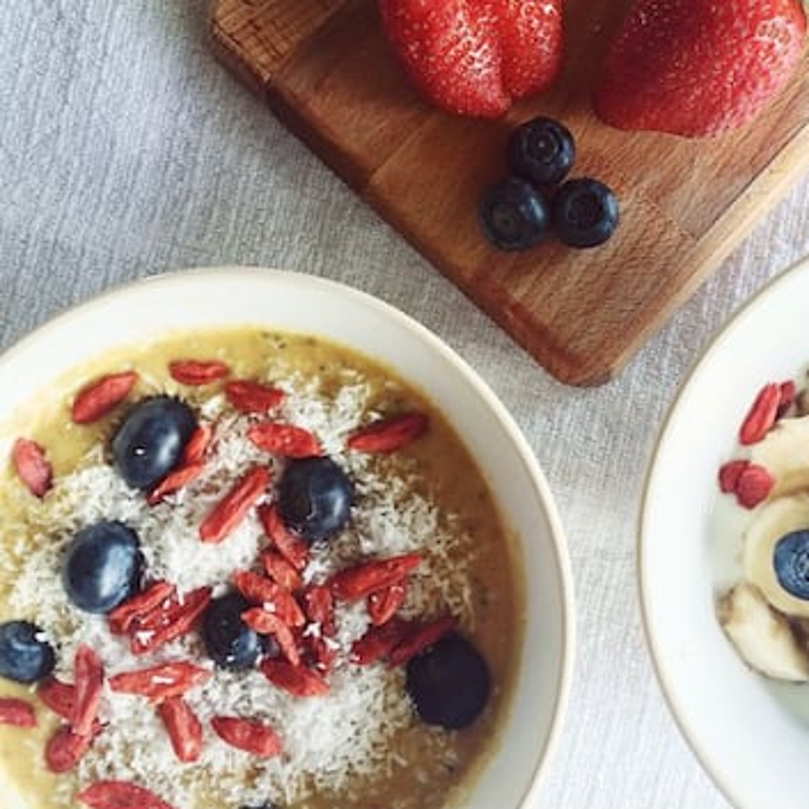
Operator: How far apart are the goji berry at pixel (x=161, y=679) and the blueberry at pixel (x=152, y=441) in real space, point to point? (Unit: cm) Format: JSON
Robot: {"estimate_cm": 4.6}
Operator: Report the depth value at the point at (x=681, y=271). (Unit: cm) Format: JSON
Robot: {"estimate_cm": 49.2}
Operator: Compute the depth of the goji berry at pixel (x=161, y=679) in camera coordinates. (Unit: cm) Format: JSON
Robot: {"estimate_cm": 47.8}
